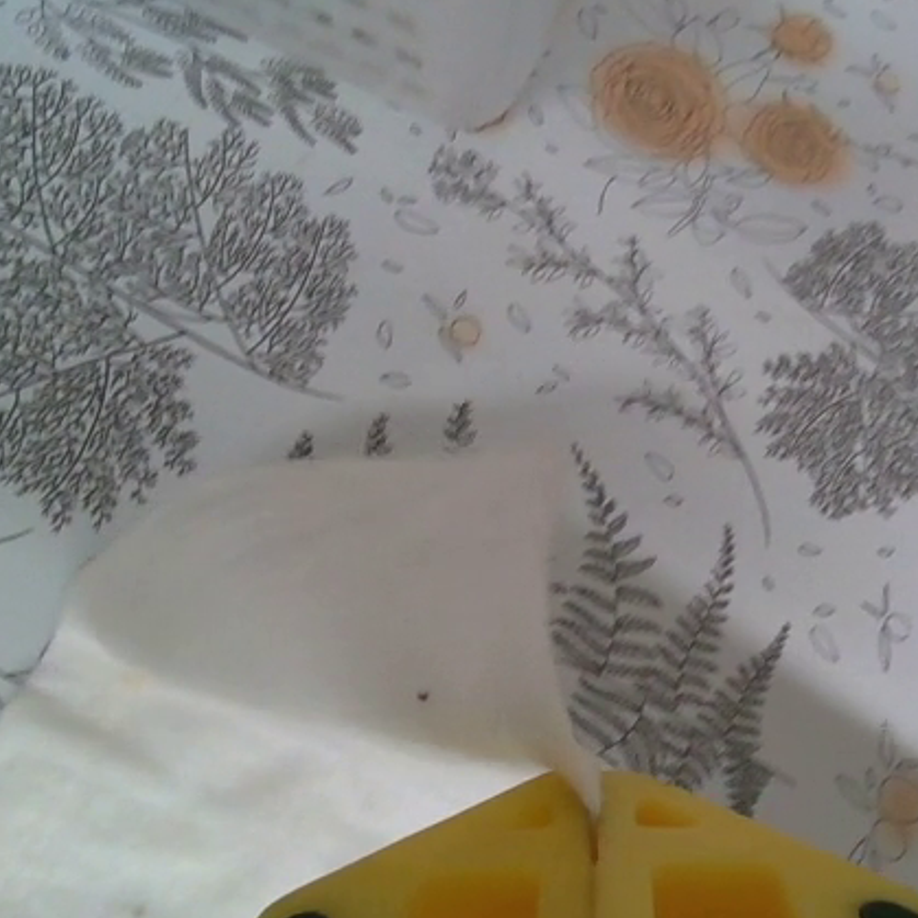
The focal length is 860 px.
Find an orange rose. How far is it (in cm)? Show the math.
Location: (660, 99)
Edges: (599, 64), (720, 130)
Apparent span = sqrt((720 - 599)**2 + (130 - 64)**2) = 138 px
True span ~ 3.9 cm
Depth = focal length * true span / apparent span = 860 * 3.9 / 138 = 24.3 cm
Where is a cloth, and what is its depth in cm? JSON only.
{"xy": [154, 796], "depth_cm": 17.2}
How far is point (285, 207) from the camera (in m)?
0.21
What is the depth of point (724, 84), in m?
0.25
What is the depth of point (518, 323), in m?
0.22
